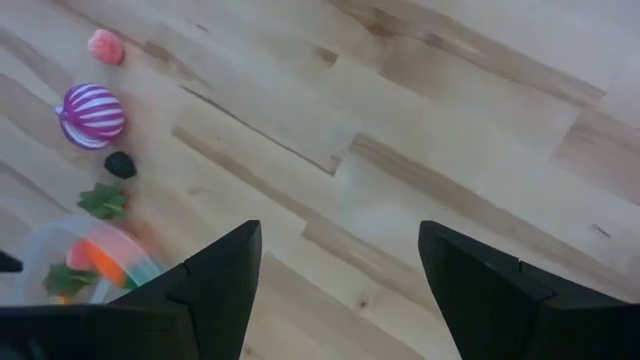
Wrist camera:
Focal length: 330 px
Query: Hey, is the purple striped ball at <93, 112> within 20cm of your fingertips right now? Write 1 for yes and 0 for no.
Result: 0
